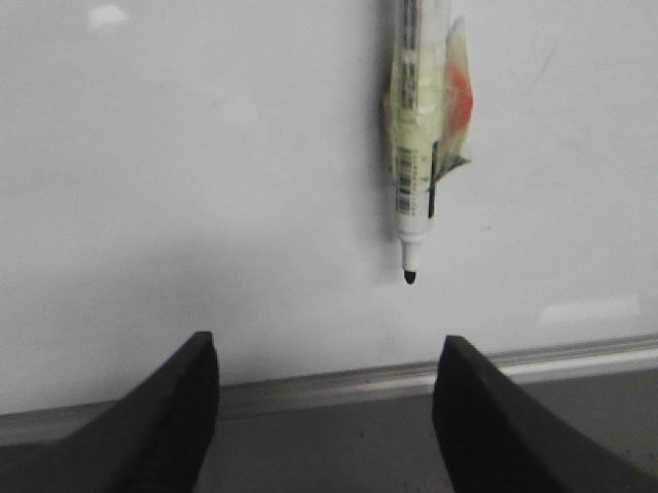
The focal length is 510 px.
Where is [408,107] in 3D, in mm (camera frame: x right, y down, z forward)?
(24, -36, 153)

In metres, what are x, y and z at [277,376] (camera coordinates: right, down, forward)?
(-0.026, 0.073, 0.247)

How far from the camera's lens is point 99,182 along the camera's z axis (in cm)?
19.1

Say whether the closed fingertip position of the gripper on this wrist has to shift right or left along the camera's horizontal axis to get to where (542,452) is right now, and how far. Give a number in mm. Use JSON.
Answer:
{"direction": "right", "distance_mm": 30}

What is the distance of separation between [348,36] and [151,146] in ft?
0.26

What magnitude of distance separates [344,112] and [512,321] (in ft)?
0.41

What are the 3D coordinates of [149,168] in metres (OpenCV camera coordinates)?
(-0.067, -0.021, 0.188)

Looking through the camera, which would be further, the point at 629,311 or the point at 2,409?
the point at 2,409

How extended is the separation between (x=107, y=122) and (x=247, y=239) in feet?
0.22

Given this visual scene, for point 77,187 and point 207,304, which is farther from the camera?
point 207,304

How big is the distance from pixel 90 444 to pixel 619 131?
0.19 m

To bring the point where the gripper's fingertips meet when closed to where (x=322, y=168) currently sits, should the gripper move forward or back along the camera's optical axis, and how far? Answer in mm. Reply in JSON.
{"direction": "forward", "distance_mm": 73}

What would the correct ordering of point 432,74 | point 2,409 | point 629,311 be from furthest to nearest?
point 2,409 → point 629,311 → point 432,74

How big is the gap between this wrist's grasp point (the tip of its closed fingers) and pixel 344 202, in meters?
0.09

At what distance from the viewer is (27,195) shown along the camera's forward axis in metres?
0.19

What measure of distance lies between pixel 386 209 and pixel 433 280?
42 mm

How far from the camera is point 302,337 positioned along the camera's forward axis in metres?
0.23

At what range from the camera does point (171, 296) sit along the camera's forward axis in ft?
0.72

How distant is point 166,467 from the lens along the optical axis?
0.261ft

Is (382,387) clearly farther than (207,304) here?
Yes

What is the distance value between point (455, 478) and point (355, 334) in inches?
5.24

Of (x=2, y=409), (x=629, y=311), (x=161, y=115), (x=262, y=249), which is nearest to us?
(x=161, y=115)

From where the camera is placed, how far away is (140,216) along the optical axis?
0.651 ft

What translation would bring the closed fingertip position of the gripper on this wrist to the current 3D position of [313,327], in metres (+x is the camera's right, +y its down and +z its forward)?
(-0.007, 0.013, 0.114)

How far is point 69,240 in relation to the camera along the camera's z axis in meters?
0.20

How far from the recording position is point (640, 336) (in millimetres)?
237

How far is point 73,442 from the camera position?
71mm
